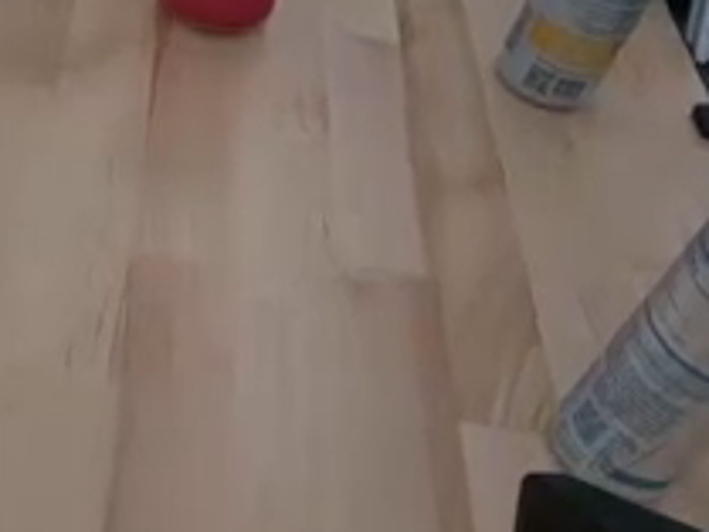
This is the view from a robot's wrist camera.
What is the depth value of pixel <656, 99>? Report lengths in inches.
Looking through the camera, pixel <656, 99> is about 27.7 in away.
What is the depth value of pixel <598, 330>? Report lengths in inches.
Looking through the camera, pixel <598, 330> is about 21.0 in away.
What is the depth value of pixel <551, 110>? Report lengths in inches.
Looking through the camera, pixel <551, 110> is about 26.0 in away.
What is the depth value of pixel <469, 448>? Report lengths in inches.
Looking through the camera, pixel <469, 448> is about 17.8 in away.
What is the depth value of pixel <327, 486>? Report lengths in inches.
Looking through the camera, pixel <327, 486> is about 16.4 in away.
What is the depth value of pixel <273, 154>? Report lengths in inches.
Looking through the camera, pixel <273, 154> is about 21.6 in away.
